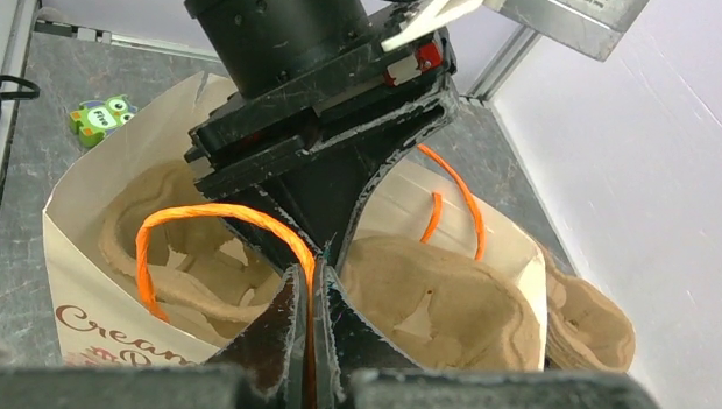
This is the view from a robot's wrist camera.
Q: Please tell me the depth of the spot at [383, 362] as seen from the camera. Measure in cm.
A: 7.9
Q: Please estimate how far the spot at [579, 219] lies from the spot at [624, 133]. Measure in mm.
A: 134
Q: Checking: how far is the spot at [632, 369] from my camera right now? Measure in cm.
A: 68.0
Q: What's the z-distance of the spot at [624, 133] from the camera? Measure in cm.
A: 72.1
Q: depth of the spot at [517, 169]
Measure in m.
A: 0.829
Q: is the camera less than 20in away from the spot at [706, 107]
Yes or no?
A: No.
